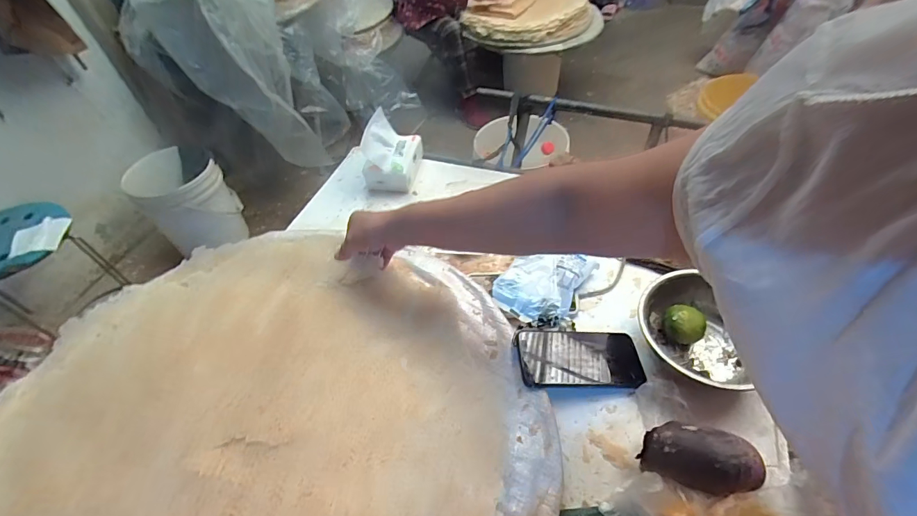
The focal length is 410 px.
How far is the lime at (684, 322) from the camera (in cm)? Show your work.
Endpoints: (662, 324), (706, 324)
True size: about 5.9 cm
Size in pixels = 706 - 662 = 44 px
Depth = focal length * true size / size in pixels = 410 * 5.9 / 44 = 55.0 cm
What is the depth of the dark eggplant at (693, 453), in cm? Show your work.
Endpoints: (642, 442), (765, 477)
True size: about 13.7 cm
Size in pixels = sqrt((765 - 642)^2 + (477 - 442)^2) = 128 px
Depth = focal length * true size / size in pixels = 410 * 13.7 / 128 = 43.9 cm
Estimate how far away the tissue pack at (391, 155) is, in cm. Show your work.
Endpoints: (381, 106), (380, 191)
True size: about 16.3 cm
Size in pixels = sqrt((381 - 380)^2 + (191 - 106)^2) = 85 px
Depth = focal length * true size / size in pixels = 410 * 16.3 / 85 = 78.6 cm
